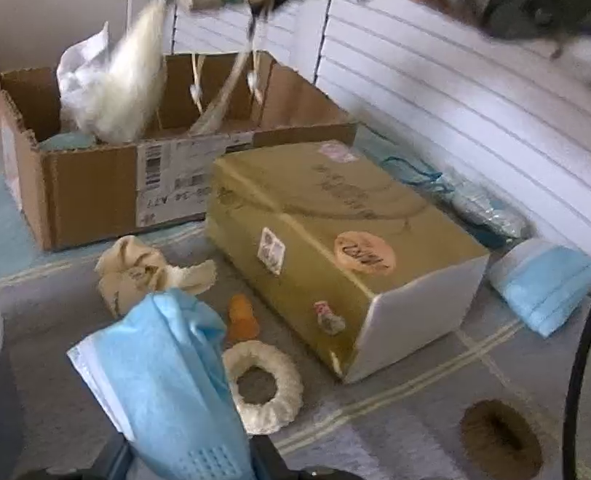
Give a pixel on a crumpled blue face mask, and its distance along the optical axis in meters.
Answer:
(173,390), 0.131 meters

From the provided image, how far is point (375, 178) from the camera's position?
1.033 ft

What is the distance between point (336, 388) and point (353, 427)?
2.3cm

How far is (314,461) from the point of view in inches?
8.63

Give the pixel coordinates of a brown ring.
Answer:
[501,433]

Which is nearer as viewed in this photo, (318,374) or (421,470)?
(421,470)

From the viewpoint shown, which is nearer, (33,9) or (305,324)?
(305,324)

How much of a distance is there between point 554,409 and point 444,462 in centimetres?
9.0

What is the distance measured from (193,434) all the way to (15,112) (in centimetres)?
24.4

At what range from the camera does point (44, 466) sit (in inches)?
7.41

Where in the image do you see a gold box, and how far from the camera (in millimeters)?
(344, 266), 239 millimeters

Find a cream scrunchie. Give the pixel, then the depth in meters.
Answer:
(264,386), 0.247 meters

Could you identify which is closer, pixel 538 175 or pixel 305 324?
pixel 305 324

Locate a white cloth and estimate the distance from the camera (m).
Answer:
[78,73], 0.342 m

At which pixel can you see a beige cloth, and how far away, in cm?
(137, 277), 24.9 cm

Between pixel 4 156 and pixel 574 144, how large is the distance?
43.2 centimetres

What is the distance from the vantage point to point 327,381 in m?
0.26

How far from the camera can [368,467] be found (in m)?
0.22

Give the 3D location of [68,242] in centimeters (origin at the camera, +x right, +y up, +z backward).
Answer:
(-13.0, 0.0, -29.5)

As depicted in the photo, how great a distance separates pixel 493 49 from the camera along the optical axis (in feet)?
1.44

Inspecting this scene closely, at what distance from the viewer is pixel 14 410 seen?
197mm

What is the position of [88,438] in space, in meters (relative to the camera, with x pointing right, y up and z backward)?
(-0.086, -0.083, -0.204)

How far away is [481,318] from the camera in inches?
12.83
